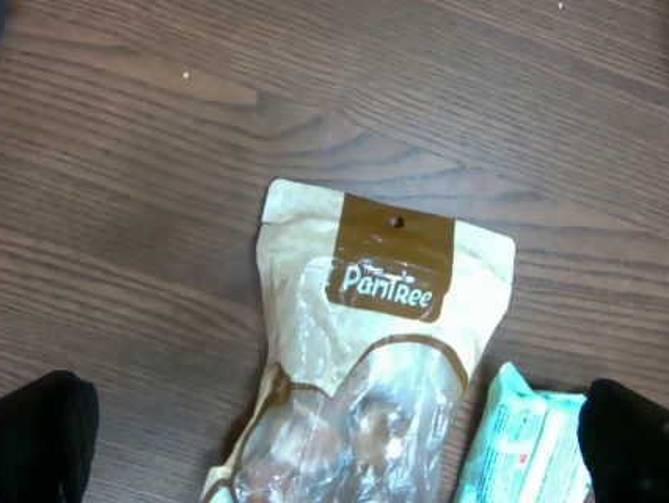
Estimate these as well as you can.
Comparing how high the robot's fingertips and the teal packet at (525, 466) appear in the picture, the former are higher.
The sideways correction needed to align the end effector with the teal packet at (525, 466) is 10.9 cm right.
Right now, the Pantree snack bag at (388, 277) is 19.0 cm from the gripper tips.
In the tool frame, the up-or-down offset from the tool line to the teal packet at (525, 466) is 17.9 cm down.
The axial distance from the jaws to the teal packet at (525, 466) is 12.6 cm.
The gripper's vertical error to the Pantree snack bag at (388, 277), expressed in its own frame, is 8.0 cm down.
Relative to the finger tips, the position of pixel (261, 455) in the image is lower.
